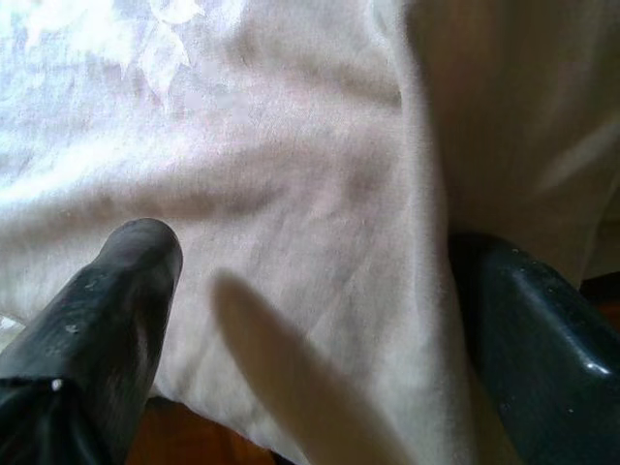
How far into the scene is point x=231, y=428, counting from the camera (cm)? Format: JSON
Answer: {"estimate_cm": 12.3}
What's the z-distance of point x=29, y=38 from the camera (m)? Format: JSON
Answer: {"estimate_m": 0.141}
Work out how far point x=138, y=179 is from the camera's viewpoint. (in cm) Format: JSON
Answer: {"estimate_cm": 11.9}
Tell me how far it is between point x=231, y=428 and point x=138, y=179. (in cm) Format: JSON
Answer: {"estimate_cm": 8.3}
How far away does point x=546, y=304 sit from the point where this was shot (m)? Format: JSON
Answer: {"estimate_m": 0.065}
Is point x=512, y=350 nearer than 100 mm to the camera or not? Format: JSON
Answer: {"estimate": true}
